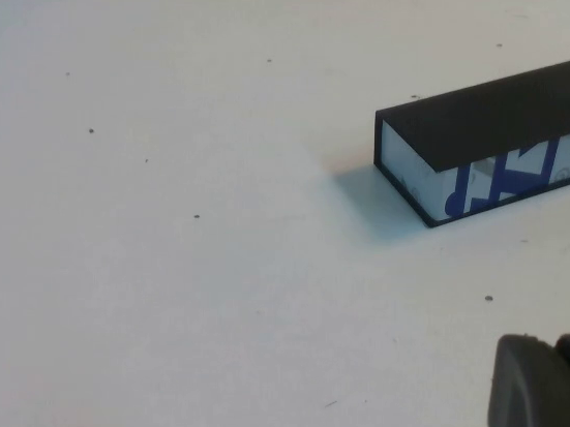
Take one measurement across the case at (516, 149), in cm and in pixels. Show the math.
Real size ≈ 7.1 cm
Opposite edges: (498, 80), (529, 197)
Size in pixels = √((529 − 498)² + (197 − 80)²) = 121 px
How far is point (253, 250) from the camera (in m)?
0.321
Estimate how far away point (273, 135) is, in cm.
39.0
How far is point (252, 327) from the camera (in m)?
0.286
